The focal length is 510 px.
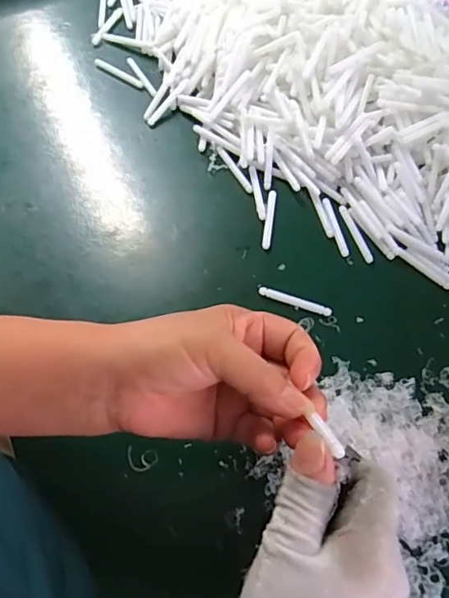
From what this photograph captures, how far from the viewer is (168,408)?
11.14 inches

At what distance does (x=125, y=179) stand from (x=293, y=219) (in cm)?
15.3

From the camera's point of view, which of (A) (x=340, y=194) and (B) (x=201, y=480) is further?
(A) (x=340, y=194)

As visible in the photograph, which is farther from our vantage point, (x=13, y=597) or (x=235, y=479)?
(x=235, y=479)

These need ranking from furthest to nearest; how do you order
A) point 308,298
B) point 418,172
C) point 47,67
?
point 47,67 > point 418,172 > point 308,298

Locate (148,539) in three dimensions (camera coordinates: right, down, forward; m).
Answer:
(-0.048, 0.155, 0.326)

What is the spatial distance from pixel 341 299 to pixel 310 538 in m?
0.216

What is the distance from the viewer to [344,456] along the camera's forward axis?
0.242 meters

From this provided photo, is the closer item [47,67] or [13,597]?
[13,597]

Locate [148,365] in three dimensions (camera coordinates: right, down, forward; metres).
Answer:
(-0.040, 0.035, 0.265)

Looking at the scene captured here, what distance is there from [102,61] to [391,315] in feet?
1.251

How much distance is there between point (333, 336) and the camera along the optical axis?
391mm

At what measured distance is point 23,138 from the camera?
0.478 m

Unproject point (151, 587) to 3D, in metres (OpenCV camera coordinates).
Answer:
(-0.045, 0.180, 0.315)

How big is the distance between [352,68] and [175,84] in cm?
16.6

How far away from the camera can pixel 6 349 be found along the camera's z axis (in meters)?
0.284

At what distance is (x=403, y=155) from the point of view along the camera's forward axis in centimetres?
44.7

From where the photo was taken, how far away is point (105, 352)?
0.891 feet

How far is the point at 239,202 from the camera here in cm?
45.0

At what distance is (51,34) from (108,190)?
217mm

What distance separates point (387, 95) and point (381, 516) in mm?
373

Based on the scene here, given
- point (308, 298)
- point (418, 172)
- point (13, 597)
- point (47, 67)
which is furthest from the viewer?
point (47, 67)

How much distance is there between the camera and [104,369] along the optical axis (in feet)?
0.890
